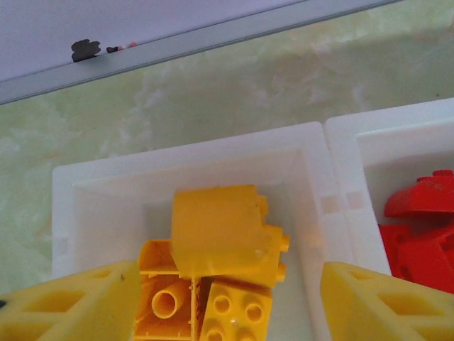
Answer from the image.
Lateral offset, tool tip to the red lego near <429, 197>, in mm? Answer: right: 104 millimeters
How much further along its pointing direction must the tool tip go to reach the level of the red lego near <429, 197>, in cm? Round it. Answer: roughly 5 centimeters
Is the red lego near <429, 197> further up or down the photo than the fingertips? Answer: up
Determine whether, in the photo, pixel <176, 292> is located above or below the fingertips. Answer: below
